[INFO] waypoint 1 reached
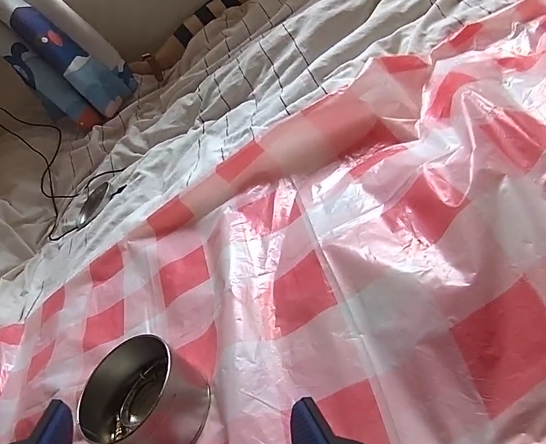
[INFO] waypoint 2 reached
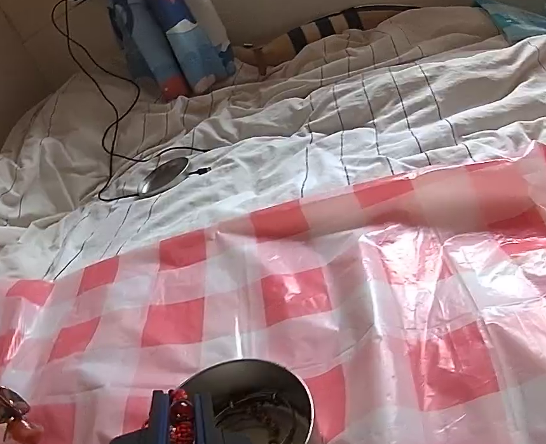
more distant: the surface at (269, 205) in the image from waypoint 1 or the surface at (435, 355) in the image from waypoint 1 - The surface at (269, 205) in the image from waypoint 1.
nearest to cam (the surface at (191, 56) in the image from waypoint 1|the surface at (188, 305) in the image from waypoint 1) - The surface at (188, 305) in the image from waypoint 1.
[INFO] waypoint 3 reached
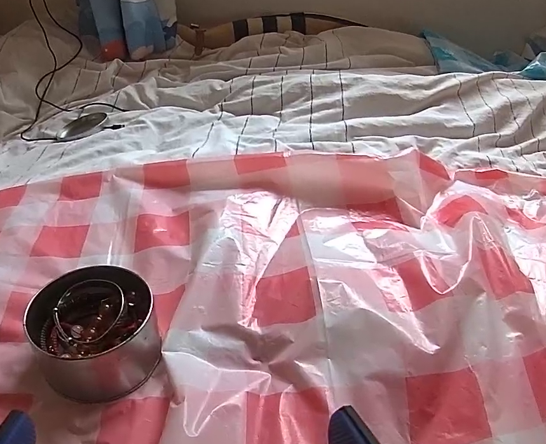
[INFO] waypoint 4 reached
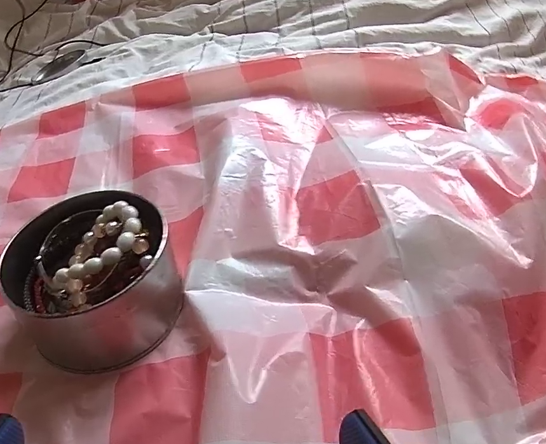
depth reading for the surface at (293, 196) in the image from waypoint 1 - 0.367 meters.
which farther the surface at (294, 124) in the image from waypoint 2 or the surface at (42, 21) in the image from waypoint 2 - The surface at (42, 21) in the image from waypoint 2.
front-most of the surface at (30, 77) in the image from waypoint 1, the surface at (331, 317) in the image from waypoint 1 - The surface at (331, 317) in the image from waypoint 1.
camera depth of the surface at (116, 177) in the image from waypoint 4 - 0.294 meters.
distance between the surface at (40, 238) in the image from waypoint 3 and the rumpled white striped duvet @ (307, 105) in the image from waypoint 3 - 0.482 meters.
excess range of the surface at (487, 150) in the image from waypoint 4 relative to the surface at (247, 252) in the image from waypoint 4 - 0.050 meters.
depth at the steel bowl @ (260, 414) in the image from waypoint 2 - 0.233 meters.
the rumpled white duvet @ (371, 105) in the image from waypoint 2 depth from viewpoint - 0.609 meters.
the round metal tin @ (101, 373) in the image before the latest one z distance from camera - 0.218 meters.
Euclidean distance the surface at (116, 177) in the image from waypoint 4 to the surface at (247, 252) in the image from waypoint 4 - 0.143 meters.
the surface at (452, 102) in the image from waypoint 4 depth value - 0.337 meters.
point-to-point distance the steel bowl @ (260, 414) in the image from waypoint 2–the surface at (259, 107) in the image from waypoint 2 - 0.633 meters.
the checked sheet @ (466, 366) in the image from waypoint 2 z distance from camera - 0.215 meters.
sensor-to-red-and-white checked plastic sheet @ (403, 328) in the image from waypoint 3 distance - 0.263 meters.
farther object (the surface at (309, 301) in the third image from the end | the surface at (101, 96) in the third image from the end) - The surface at (101, 96) in the third image from the end.
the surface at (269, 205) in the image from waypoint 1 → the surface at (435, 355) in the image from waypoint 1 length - 0.220 meters.
